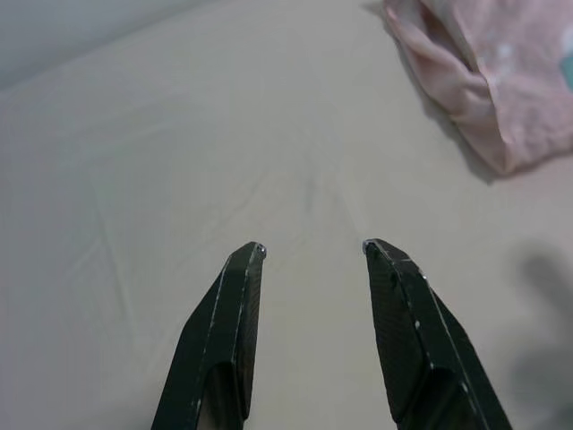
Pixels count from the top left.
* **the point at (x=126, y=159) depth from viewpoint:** 527 mm.
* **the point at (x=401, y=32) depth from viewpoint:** 519 mm.
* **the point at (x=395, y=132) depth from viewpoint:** 446 mm.
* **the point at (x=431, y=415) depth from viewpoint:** 69 mm.
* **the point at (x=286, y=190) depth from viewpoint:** 438 mm.
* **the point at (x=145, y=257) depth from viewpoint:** 432 mm.
